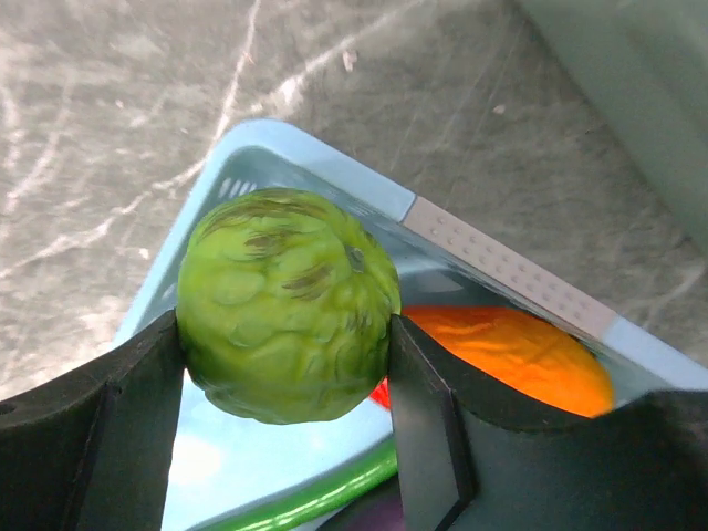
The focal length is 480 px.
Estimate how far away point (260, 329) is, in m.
0.119
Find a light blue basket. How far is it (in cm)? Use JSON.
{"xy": [298, 155], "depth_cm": 15.6}
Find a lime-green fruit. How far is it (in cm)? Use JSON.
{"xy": [287, 304], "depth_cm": 12.0}
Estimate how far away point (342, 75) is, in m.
0.233
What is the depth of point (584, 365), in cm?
19.7
